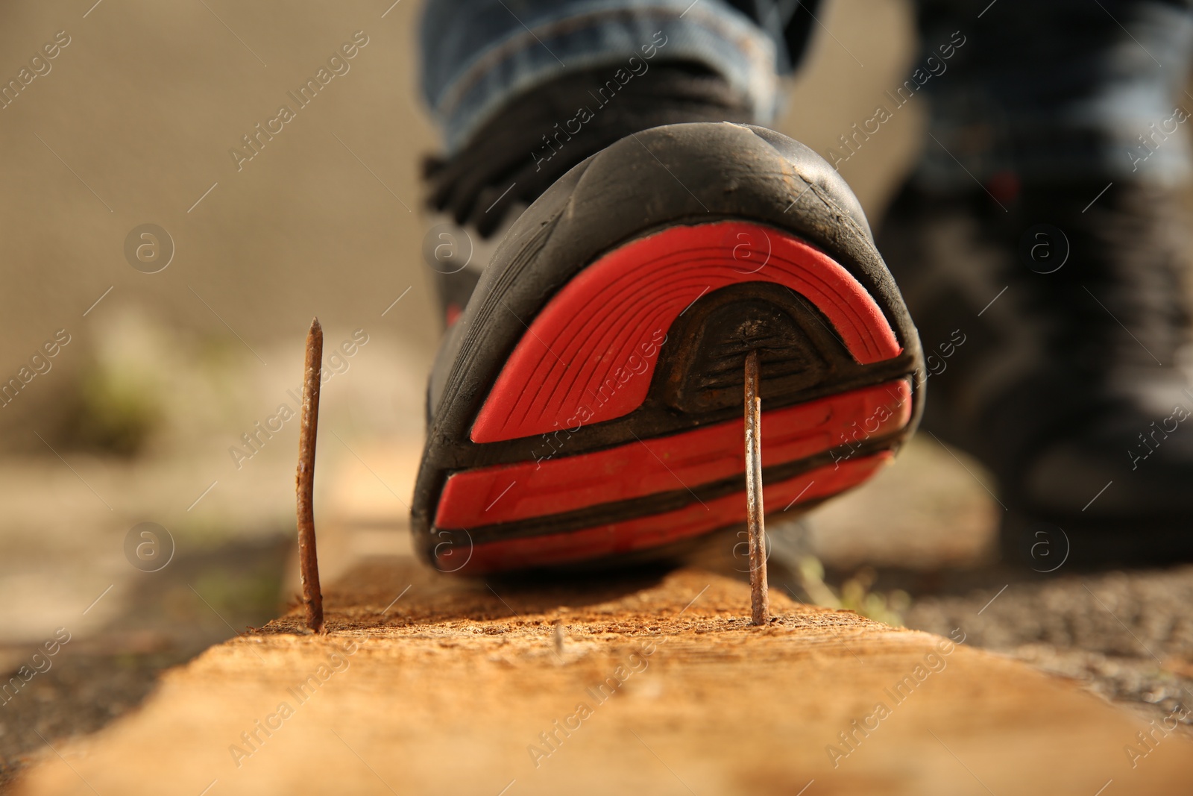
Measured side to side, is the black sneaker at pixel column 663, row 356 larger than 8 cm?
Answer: yep
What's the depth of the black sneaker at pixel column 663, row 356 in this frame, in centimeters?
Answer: Around 21.4 cm.
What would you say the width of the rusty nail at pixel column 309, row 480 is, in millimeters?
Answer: Probably around 3 mm.
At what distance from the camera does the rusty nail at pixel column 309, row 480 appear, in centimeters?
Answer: Around 21.0 cm.
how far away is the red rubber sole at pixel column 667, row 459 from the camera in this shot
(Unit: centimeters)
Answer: 22.7 cm.
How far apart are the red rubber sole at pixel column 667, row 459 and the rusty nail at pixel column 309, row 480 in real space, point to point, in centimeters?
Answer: Close to 7.1 cm.
